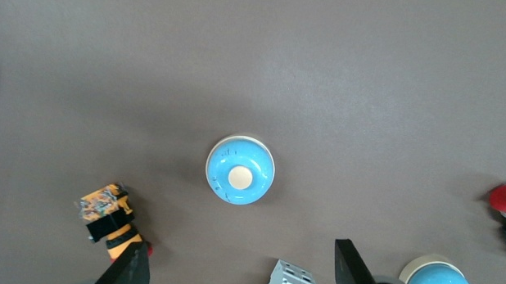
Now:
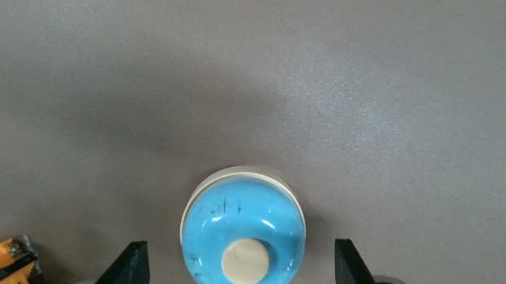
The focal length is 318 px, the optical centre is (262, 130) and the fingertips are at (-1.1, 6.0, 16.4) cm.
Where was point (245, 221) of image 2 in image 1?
[239, 158]
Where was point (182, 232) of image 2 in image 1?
[207, 168]
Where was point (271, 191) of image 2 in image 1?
[253, 145]
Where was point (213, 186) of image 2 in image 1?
[221, 144]
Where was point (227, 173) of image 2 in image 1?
[228, 137]
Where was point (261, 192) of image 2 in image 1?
[247, 145]
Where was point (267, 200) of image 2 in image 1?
[250, 149]
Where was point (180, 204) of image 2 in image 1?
[204, 157]
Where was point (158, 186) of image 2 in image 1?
[191, 148]
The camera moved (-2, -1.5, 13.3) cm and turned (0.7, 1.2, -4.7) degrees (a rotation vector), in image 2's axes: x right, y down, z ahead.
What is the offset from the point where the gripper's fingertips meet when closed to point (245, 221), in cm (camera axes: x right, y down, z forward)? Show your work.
In image 1: (239, 158)
Lens distortion: small
Corrected for the turn = (239, 158) rotated by (-0.7, -1.2, 4.7) degrees = (230, 160)
Disparity in y = 160 - 221 = -61 px
Pixels from centre = 160 - 130 = 30 px
Depth = (focal length * move down - pixels from centre * move ahead) / disparity = (318 * (-1.5) - 30 * 13.3) / (-61) = (-477 - 399) / (-61) = -876 / (-61) = 14.4 cm
Right of the camera = (x - centre x) * depth / focal length = (245 - 262) * 14.4 / 318 = -0.8 cm
Down from the camera = (y - centre y) * depth / focal length = (221 - 130) * 14.4 / 318 = 4.1 cm
From the fingertips = (right, down, depth) - fingertips = (-0.8, 4.1, 14.4) - (-1.1, 6.0, 16.4) = (0.3, -1.9, -2.0) cm
Is that point where the fingertips would close? no
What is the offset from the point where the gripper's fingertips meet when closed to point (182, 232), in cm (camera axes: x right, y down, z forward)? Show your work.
In image 1: (207, 168)
Lens distortion: small
Corrected for the turn = (207, 168) rotated by (-0.7, -1.2, 4.7) degrees = (197, 167)
Disparity in y = 167 - 232 = -65 px
Pixels from centre = 167 - 130 = 37 px
Depth = (focal length * move down - pixels from centre * move ahead) / disparity = (318 * (-1.5) - 37 * 13.3) / (-65) = (-477 - 492.1) / (-65) = -969.1 / (-65) = 14.9 cm
Right of the camera = (x - centre x) * depth / focal length = (182 - 262) * 14.9 / 318 = -3.7 cm
Down from the camera = (y - centre y) * depth / focal length = (232 - 130) * 14.9 / 318 = 4.8 cm
From the fingertips = (right, down, depth) - fingertips = (-3.7, 4.8, 14.9) - (-1.1, 6.0, 16.4) = (-2.6, -1.2, -1.5) cm
Is that point where the fingertips would close? maybe
